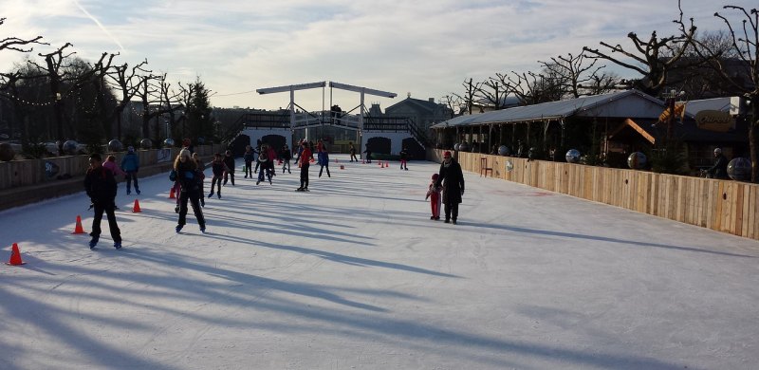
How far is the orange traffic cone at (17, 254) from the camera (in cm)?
846.1
